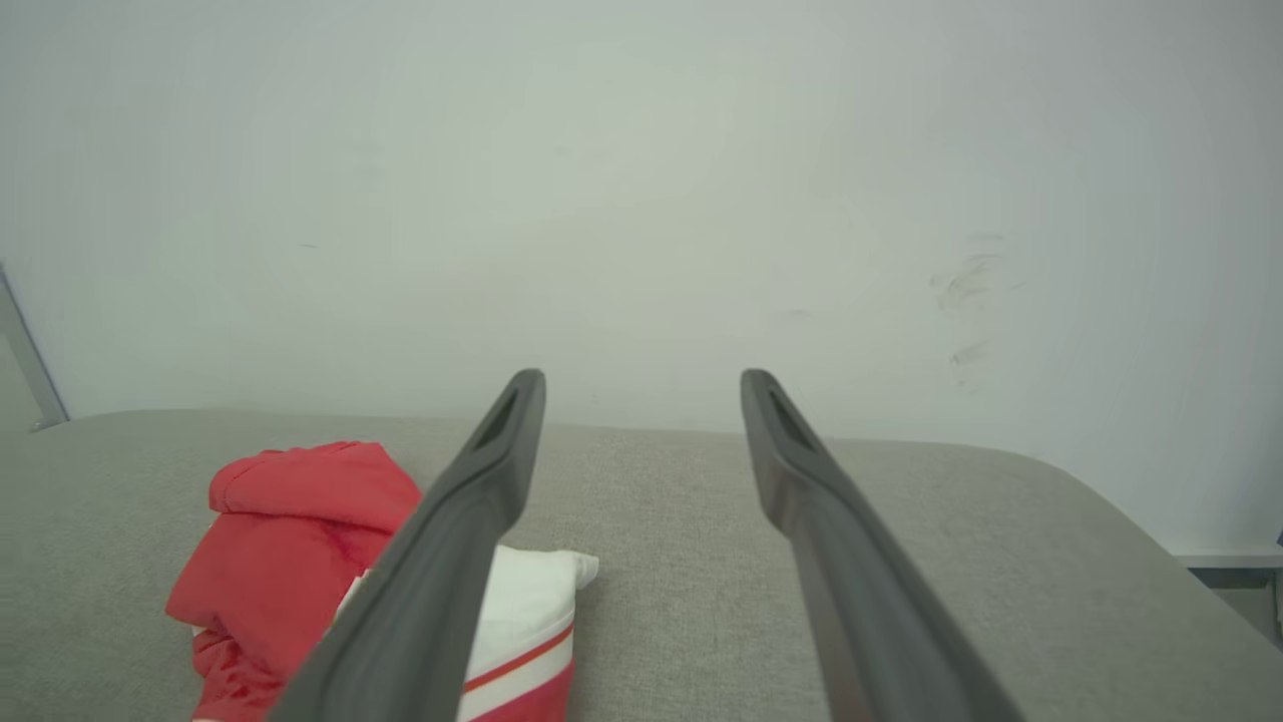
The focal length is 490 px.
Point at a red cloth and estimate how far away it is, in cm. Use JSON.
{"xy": [318, 502], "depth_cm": 29.8}
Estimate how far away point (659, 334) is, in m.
0.646
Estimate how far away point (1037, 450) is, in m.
0.647
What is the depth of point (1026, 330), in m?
0.594
